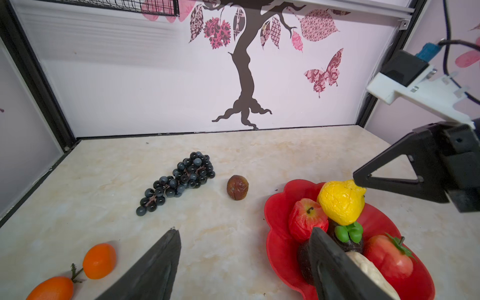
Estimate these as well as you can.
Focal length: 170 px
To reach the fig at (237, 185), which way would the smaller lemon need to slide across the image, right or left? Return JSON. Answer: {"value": "left"}
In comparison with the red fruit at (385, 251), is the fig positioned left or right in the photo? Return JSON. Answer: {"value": "left"}
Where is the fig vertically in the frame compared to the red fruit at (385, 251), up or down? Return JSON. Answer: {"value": "up"}
